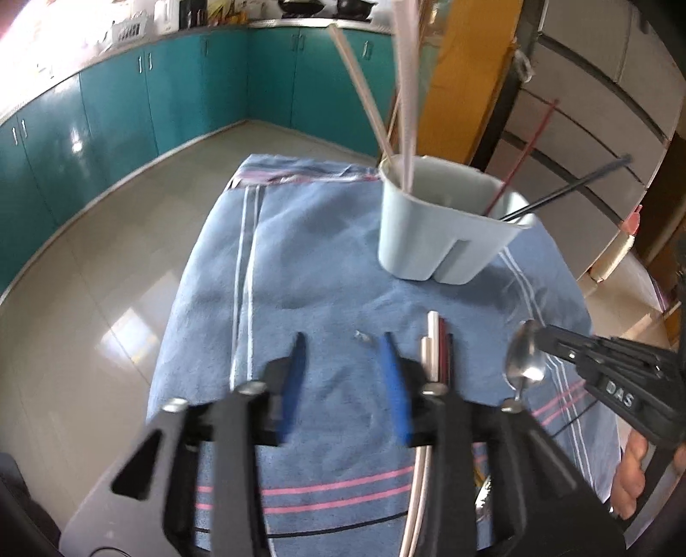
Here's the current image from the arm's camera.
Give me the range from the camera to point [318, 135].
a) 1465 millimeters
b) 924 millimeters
a
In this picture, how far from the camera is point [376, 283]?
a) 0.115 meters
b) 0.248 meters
b
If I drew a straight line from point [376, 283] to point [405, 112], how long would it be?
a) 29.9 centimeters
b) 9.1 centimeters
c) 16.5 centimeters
c
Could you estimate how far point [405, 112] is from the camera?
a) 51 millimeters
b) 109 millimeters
b
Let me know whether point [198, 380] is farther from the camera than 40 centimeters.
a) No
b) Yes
a
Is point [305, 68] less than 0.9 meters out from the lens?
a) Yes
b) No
b
